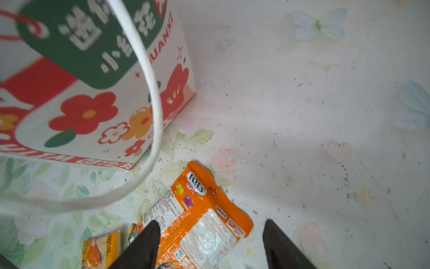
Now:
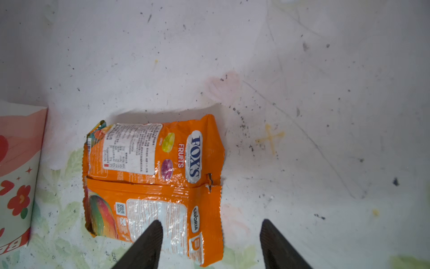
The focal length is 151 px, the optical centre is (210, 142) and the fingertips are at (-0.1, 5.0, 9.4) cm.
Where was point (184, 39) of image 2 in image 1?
[320, 108]
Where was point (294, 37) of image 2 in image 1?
[397, 147]
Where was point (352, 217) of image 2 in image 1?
out of view
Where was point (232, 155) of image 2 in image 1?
[332, 193]
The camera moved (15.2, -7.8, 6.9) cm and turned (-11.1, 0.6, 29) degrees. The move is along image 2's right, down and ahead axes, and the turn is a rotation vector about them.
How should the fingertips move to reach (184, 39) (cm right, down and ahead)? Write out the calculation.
Same point in image 1: (320, 108)
Lens distortion: small
Without the rotation = (320, 108) rotated by (11.1, -0.6, -29) degrees = (288, 22)
Shift in x = 288 - 184 = 104 px
Pixels from centre = 288 - 210 = 78 px
Depth = (focal length * move right - pixels from centre * move ahead) / shift = (151 * 15.2 - 78 * 6.9) / 104 = (2295.2 - 538.2) / 104 = 1757 / 104 = 16.9 cm
Right of the camera ~ -3.0 cm
Down from the camera ~ -10.8 cm
From the fingertips = (right, down, depth) - fingertips = (-3.0, -10.8, 16.9) - (-0.1, 5.0, 9.4) = (-2.9, -15.8, 7.5) cm
Between the fingers? no
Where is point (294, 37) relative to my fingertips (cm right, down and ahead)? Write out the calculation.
Same point in image 1: (397, 147)
Lens distortion: small
Without the rotation = (397, 147) rotated by (11.1, -0.6, -29) degrees = (377, 21)
Shift in x = 377 - 294 = 83 px
Pixels from centre = 377 - 210 = 167 px
Depth = (focal length * move right - pixels from centre * move ahead) / shift = (151 * 15.2 - 167 * 6.9) / 83 = (2295.2 - 1152.3) / 83 = 1142.9 / 83 = 13.8 cm
Right of the camera ~ 7.7 cm
Down from the camera ~ -8.9 cm
From the fingertips = (right, down, depth) - fingertips = (7.7, -8.9, 13.8) - (-0.1, 5.0, 9.4) = (7.8, -13.9, 4.4) cm
Between the fingers? no
